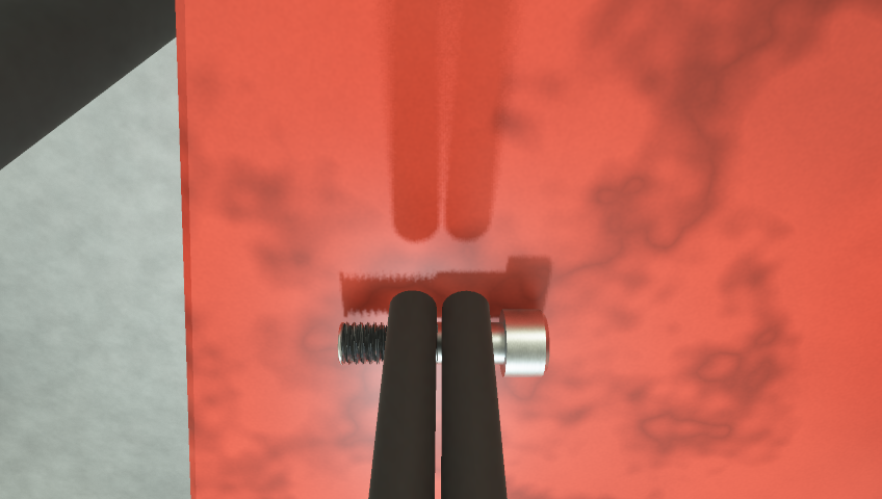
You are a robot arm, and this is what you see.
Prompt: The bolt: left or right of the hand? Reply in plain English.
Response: Easy: right.

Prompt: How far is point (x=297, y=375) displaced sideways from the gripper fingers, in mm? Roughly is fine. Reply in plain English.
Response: Probably 29 millimetres left.

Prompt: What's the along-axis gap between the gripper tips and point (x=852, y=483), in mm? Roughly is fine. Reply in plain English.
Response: About 11 millimetres.

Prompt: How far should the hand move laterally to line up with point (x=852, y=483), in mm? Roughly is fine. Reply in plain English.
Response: 102 millimetres right, more or less.

